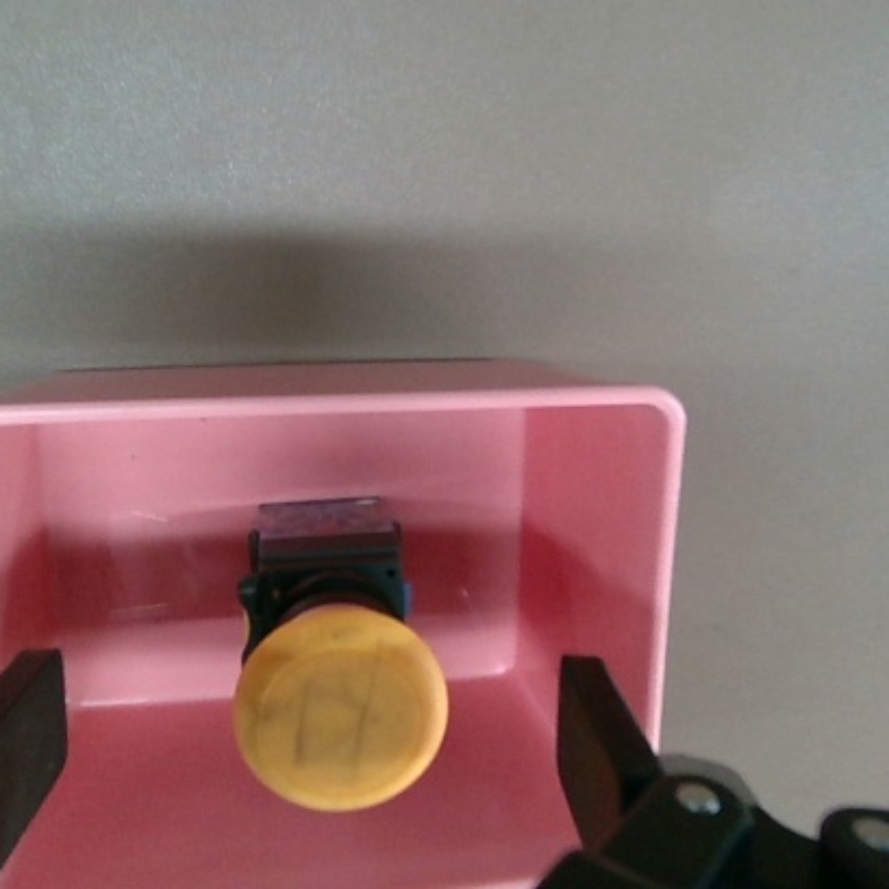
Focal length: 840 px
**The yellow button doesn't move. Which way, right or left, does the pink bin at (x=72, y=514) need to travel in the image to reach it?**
Right

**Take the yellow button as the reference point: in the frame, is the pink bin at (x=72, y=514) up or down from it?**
Up

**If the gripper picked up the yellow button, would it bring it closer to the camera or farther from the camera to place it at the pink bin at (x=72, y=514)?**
Farther

